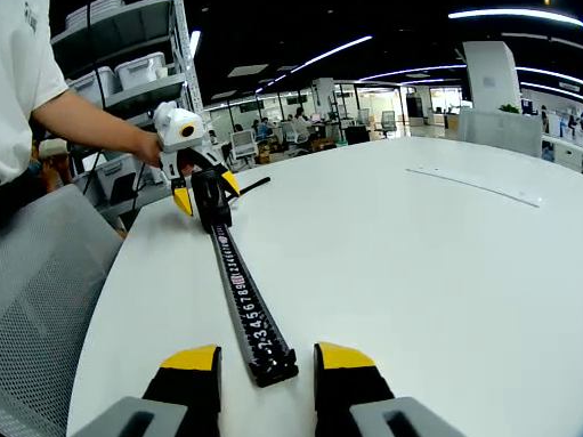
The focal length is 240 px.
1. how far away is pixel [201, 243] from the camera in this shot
The depth at pixel [201, 243] is 12.0 inches.
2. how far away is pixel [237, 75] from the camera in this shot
The depth at pixel [237, 75] is 196.9 inches.
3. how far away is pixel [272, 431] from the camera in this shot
The depth at pixel [272, 431] is 3.3 inches.
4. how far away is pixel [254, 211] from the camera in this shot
The depth at pixel [254, 211] is 15.0 inches.
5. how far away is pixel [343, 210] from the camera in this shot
The depth at pixel [343, 210] is 12.8 inches.
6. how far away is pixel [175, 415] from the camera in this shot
The depth at pixel [175, 415] is 1.8 inches.
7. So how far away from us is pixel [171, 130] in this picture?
Pixel [171, 130] has a depth from the camera of 13.5 inches.
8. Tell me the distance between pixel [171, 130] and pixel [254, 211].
The Euclidean distance from pixel [171, 130] to pixel [254, 211] measures 7.7 inches.
